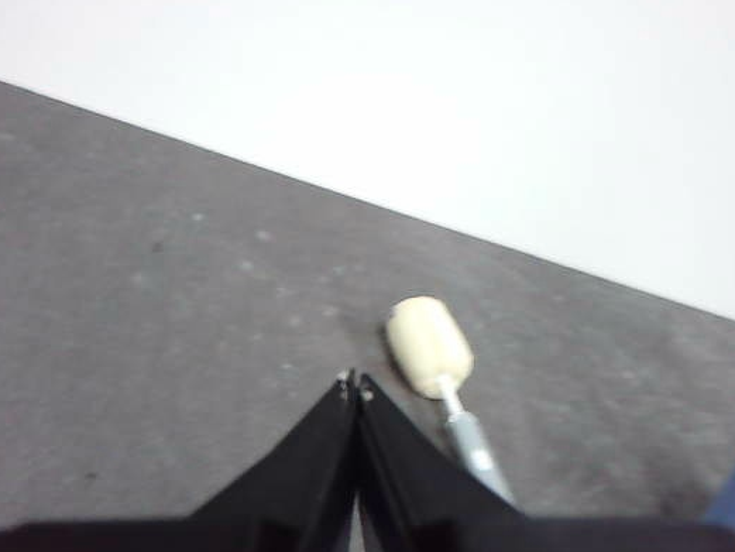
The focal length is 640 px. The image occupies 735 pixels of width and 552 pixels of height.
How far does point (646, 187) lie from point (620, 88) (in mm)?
150

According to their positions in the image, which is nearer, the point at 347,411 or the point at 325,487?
the point at 325,487

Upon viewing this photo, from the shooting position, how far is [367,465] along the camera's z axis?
0.10 meters

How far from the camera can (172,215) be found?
1.936 feet

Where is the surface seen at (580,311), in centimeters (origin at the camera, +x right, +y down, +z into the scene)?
(26.7, 4.4, 81.1)

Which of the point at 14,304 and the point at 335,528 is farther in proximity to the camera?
the point at 14,304

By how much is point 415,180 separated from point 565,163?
0.20 m

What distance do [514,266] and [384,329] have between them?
0.35 metres

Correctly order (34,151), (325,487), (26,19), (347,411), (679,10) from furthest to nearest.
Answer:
(679,10) > (26,19) > (34,151) > (347,411) > (325,487)

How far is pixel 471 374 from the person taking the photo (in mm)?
562

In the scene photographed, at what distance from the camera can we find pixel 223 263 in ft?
1.81

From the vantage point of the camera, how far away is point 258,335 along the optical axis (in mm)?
479

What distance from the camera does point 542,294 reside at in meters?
0.81

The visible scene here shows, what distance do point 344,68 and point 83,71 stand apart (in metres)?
0.29

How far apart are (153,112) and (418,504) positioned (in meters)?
0.73

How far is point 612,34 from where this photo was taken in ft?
2.52

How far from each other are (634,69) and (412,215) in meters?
0.32

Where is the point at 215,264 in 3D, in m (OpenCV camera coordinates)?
(-0.130, -0.010, 0.543)

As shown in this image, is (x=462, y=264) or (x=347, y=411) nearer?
(x=347, y=411)

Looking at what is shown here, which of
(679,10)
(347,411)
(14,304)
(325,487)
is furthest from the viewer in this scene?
(679,10)

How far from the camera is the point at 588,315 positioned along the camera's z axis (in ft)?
2.67

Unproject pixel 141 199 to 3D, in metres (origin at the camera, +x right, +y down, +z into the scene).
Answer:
(-0.209, -0.071, 0.590)

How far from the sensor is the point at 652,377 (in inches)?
28.31
